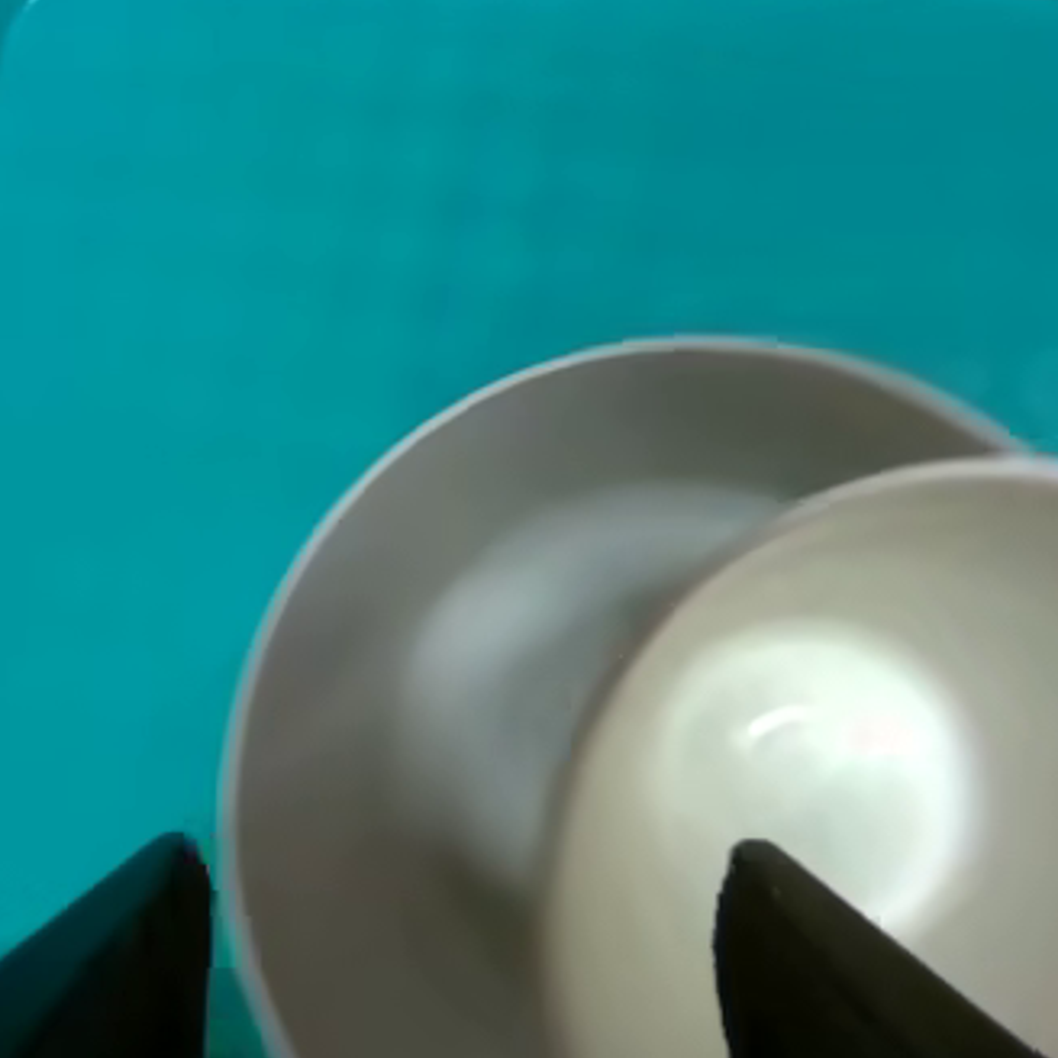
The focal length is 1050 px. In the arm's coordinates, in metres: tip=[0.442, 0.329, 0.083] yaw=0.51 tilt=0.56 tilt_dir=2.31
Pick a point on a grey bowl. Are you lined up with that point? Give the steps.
Grey bowl: pixel (408, 678)
Spot straight below the gripper: (525, 781)
Gap right in the picture ≈ -0.017 m
Gap up in the picture ≈ 0.016 m
Picture right, in the arm's axes = (cos(yaw), sin(yaw)) = (cos(0.51), sin(0.51)) = (0.873, 0.488)
Picture up, in the arm's axes = (-sin(yaw), cos(yaw)) = (-0.488, 0.873)
Move = gap right · picture right + gap up · picture up = -0.017 · (0.873, 0.488) + 0.016 · (-0.488, 0.873) = (-0.023, 0.006) m
Goal = tip + move = (0.442, 0.329) + (-0.023, 0.006) = (0.419, 0.335) m
Length of the move = √((-0.023)² + 0.006²) = 0.024 m
Lined up (within 0.02 m)? 0.024 ≥ 0.02, so no
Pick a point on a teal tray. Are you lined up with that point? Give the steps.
Teal tray: pixel (85, 324)
Spot straight below the gripper: (525, 781)
Gap right in the picture ≈ -0.086 m
Gap up in the picture ≈ 0.082 m
Picture right, in the arm's axes = (cos(yaw), sin(yaw)) = (cos(0.51), sin(0.51)) = (0.873, 0.488)
Picture up, in the arm's axes = (-sin(yaw), cos(yaw)) = (-0.488, 0.873)
Move = gap right · picture right + gap up · picture up = -0.086 · (0.873, 0.488) + 0.082 · (-0.488, 0.873) = (-0.115, 0.030) m
Goal = tip + move = (0.442, 0.329) + (-0.115, 0.030) = (0.327, 0.359) m
Length of the move = √((-0.115)² + 0.030²) = 0.119 m
Lined up (within 0.02 m)? 0.119 ≥ 0.02, so no
